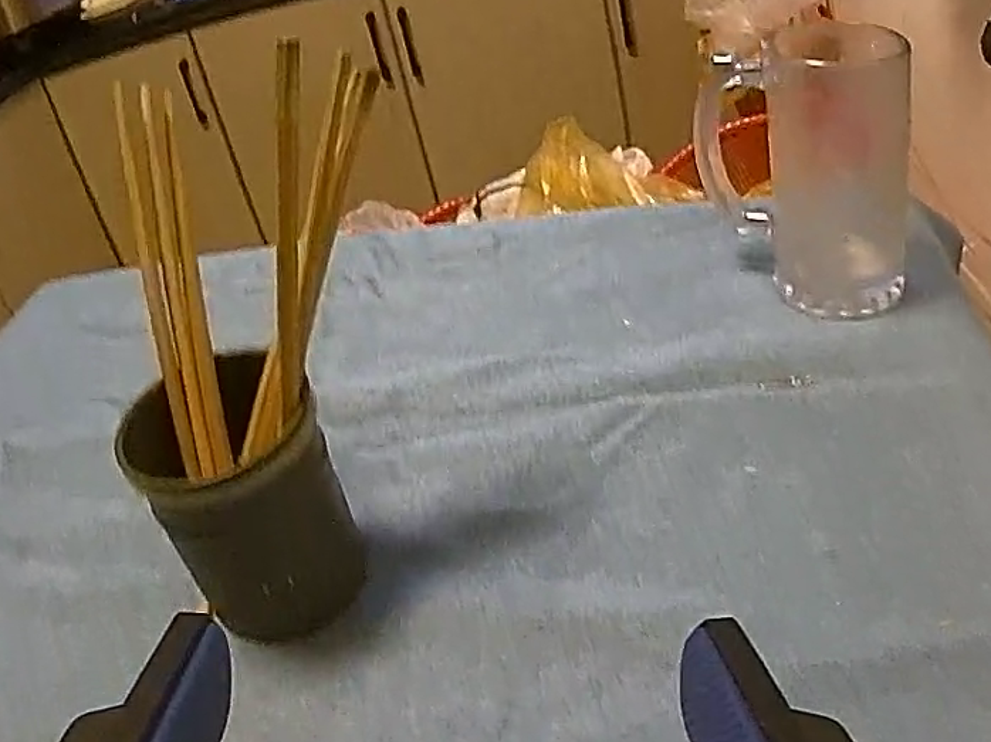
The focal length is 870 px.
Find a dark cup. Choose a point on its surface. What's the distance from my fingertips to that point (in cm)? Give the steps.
Where the fingertips would meet: at (458, 642), depth ≈ 12.9 cm
Dark cup: at (267, 539), depth ≈ 32.4 cm
Ahead = object depth - fingertip depth = 32.4 - 12.9 = 19.5 cm
Right of the fingertips ≈ -7.1 cm
Down from the fingertips ≈ 1.6 cm
Total distance = sqrt(ahead^2 + right^2 + down^2) = sqrt(19.5^2 + (-7.1)^2 + 1.6^2) = 20.8 cm
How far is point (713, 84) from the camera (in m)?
0.437
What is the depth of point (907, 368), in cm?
40.5
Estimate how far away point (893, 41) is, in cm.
38.1
